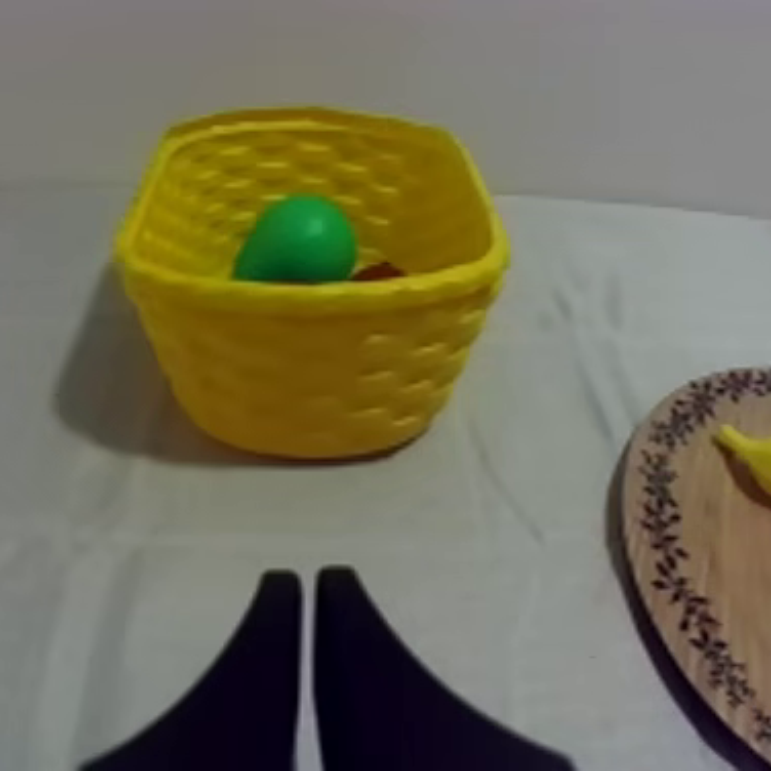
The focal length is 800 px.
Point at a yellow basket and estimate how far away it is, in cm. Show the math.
Pixel: (310, 368)
Opposite edges: (126, 282), (499, 282)
Apparent span = 499 - 126 = 373 px
Real span ≈ 16.4 cm
Distance = focal length * real span / apparent span = 800 * 16.4 / 373 = 35.2 cm
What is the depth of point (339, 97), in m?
0.631
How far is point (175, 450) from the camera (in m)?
0.407
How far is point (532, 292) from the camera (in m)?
0.518
